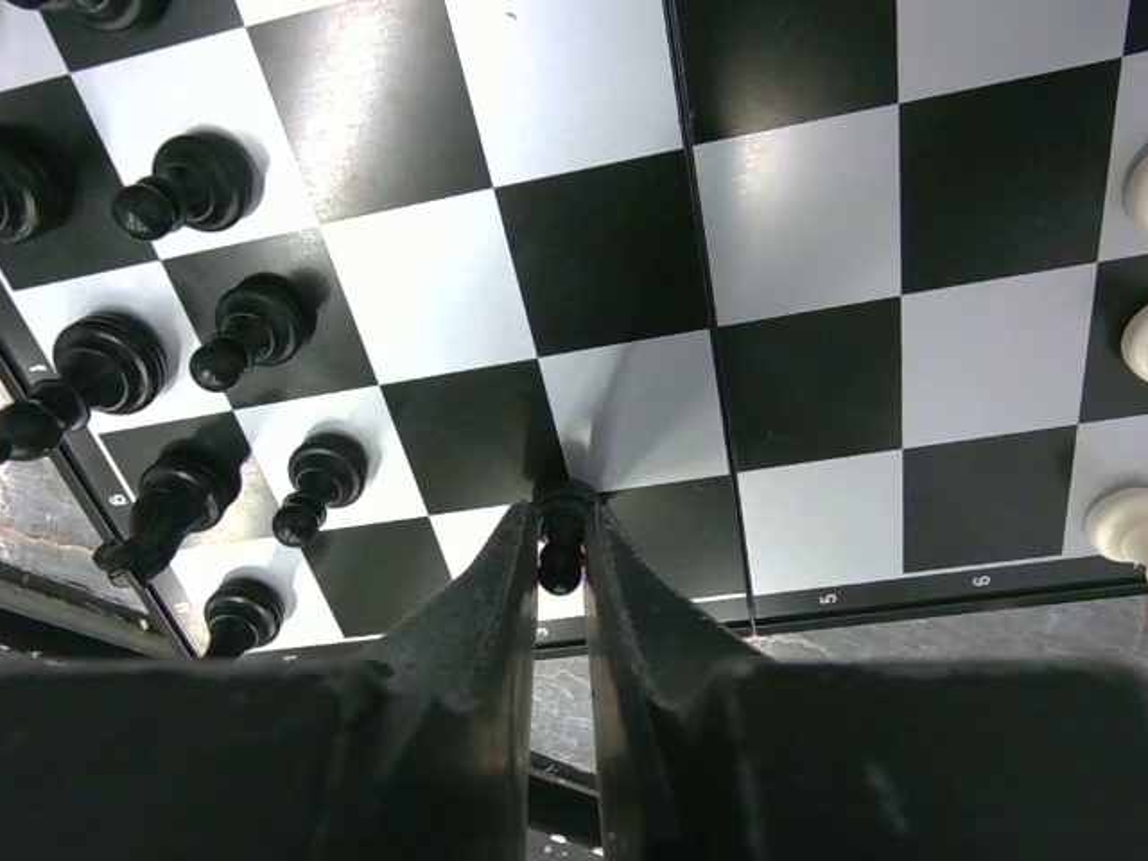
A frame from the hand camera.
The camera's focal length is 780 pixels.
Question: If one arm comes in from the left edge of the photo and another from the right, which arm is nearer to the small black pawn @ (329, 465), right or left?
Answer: Left

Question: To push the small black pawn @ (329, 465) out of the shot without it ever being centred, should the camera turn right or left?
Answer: Right

